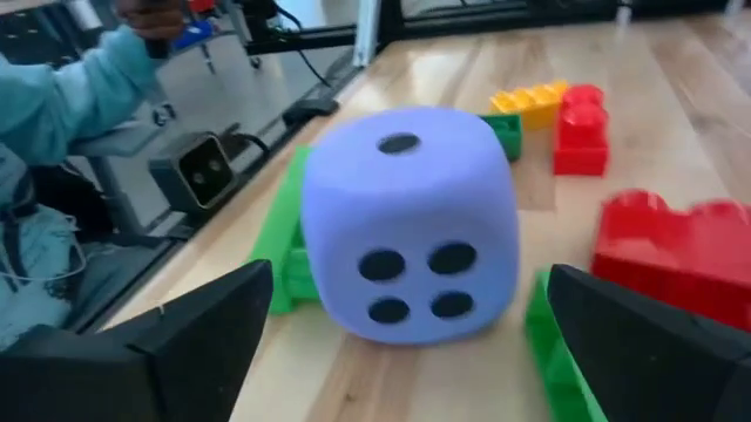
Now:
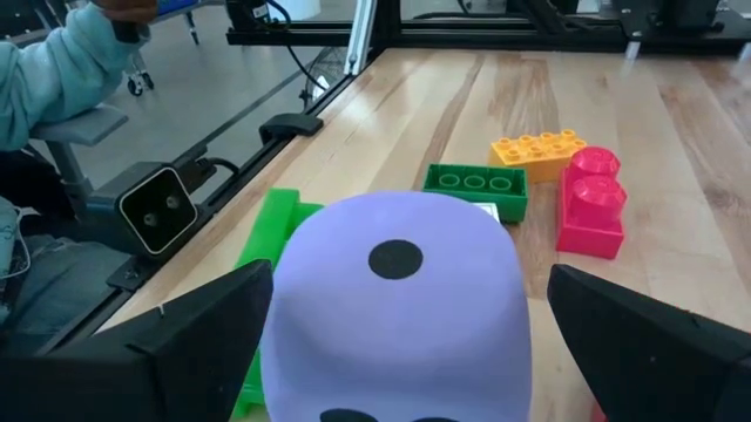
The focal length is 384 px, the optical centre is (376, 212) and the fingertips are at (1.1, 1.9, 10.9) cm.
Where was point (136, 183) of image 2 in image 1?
[187, 148]
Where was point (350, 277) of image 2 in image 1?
[364, 157]
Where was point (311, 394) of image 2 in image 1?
[348, 240]
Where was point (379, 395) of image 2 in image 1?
[399, 229]
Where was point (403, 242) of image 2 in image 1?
[403, 132]
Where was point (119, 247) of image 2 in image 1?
[175, 207]
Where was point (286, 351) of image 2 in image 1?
[323, 213]
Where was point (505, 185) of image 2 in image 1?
[503, 128]
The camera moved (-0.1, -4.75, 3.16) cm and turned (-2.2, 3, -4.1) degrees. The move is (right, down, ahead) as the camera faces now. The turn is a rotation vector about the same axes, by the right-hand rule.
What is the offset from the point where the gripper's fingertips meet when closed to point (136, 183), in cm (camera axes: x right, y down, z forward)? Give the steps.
In image 1: (187, 148)
Lens distortion: small
With the camera's turn undone = (187, 148) rotated by (2.2, -3, 4.1) degrees = (166, 116)
Disparity in y = 116 - 183 = -67 px
Pixels from centre = 116 - 212 = -96 px
Depth = (focal length × move down - pixels from centre × move ahead) / disparity = (384 × (-4.75) - (-96) × 3.16) / (-67) = (-1824 - (-303.36)) / (-67) = -1520.64 / (-67) = 22.7 cm
Right of the camera = (x - centre x) × depth / focal length = (136 - 376) × 22.7 / 384 = -14.2 cm
Down from the camera = (y - centre y) × depth / focal length = (183 - 212) × 22.7 / 384 = -1.7 cm
From the fingertips = (right, down, depth) - fingertips = (-14.2, -1.7, 22.7) - (1.1, 1.9, 10.9) = (-15.3, -3.6, 11.8) cm
Between the fingers? no
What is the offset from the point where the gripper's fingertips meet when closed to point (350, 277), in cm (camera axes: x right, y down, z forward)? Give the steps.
In image 1: (364, 157)
Lens distortion: small
With the camera's turn undone = (364, 157) rotated by (2.2, -3, 4.1) degrees = (348, 140)
Disparity in y = 140 - 277 = -137 px
Pixels from centre = 140 - 212 = -72 px
Depth = (focal length × move down - pixels from centre × move ahead) / disparity = (384 × (-4.75) - (-72) × 3.16) / (-137) = (-1824 - (-227.52)) / (-137) = -1596.48 / (-137) = 11.7 cm
Right of the camera = (x - centre x) × depth / focal length = (350 - 376) × 11.7 / 384 = -0.8 cm
Down from the camera = (y - centre y) × depth / focal length = (277 - 212) × 11.7 / 384 = 2.0 cm
From the fingertips = (right, down, depth) - fingertips = (-0.8, 2.0, 11.7) - (1.1, 1.9, 10.9) = (-1.9, 0.1, 0.8) cm
Between the fingers? maybe
